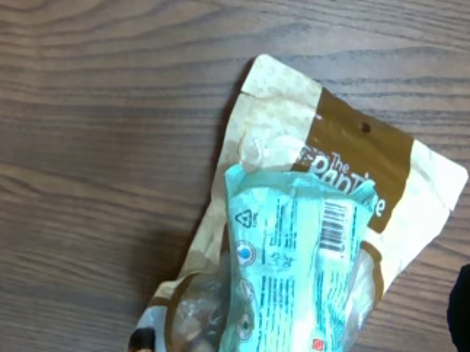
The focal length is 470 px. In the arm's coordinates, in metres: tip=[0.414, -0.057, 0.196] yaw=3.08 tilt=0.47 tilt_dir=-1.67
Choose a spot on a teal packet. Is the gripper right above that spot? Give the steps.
Teal packet: at (297, 221)
Spot straight below the gripper: (206, 179)
Gap right in the picture ≈ 0.047 m
Gap up in the picture ≈ -0.015 m
Picture right, in the arm's axes = (cos(yaw), sin(yaw)) = (cos(3.08), sin(3.08)) = (-0.998, 0.062)
Picture up, in the arm's axes = (-sin(yaw), cos(yaw)) = (-0.062, -0.998)
Move = gap right × picture right + gap up × picture up = 0.047 × (-0.998, 0.062) + (-0.015) × (-0.062, -0.998) = (-0.046, 0.018) m
Goal = tip + move = (0.414, -0.057) + (-0.046, 0.018) = (0.368, -0.039) m
Length of the move = √((-0.046)² + 0.018²) = 0.049 m
Lined up (within 0.02 m)? 0.049 ≥ 0.02, so no
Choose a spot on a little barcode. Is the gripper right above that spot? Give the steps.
Little barcode: at (336, 211)
Spot straight below the gripper: (206, 179)
Gap right in the picture ≈ 0.068 m
Gap up in the picture ≈ -0.010 m
Picture right, in the arm's axes = (cos(yaw), sin(yaw)) = (cos(3.08), sin(3.08)) = (-0.998, 0.062)
Picture up, in the arm's axes = (-sin(yaw), cos(yaw)) = (-0.062, -0.998)
Move = gap right × picture right + gap up × picture up = 0.068 × (-0.998, 0.062) + (-0.010) × (-0.062, -0.998) = (-0.067, 0.014) m
Goal = tip + move = (0.414, -0.057) + (-0.067, 0.014) = (0.347, -0.043) m
Length of the move = √((-0.067)² + 0.014²) = 0.068 m
Lined up (within 0.02 m)? 0.068 ≥ 0.02, so no
